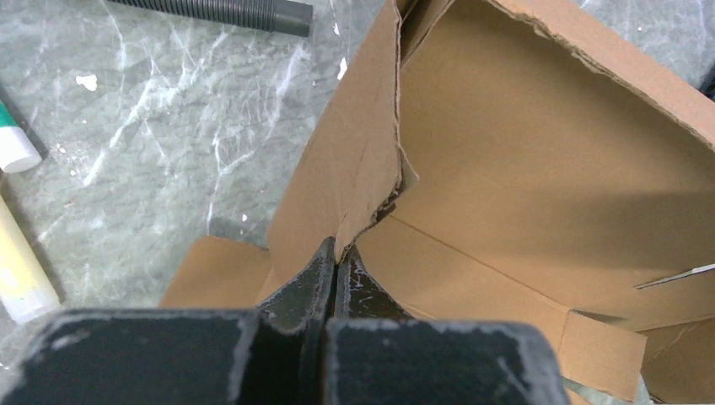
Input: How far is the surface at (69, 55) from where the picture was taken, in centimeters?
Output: 23.9 centimeters
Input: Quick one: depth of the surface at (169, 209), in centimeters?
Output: 24.6 centimeters
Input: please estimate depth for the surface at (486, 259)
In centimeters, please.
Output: 29.1 centimeters
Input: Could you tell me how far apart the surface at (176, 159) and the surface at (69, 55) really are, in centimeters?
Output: 9.6 centimeters
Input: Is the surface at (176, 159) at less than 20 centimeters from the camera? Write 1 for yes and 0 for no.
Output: 0
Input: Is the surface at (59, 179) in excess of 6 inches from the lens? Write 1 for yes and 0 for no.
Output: 1
